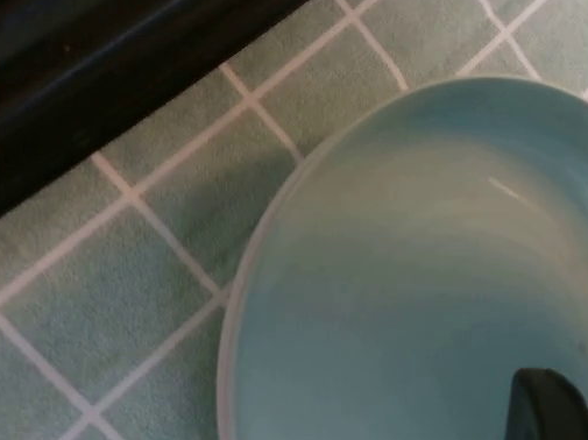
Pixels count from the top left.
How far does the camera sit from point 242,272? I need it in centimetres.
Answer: 21.2cm
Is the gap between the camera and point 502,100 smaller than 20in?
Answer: yes
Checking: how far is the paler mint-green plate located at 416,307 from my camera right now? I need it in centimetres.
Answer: 23.6cm
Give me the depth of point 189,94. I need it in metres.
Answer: 0.222m
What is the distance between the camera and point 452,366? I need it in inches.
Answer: 9.4in
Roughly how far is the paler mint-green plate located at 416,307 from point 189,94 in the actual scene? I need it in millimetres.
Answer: 101mm
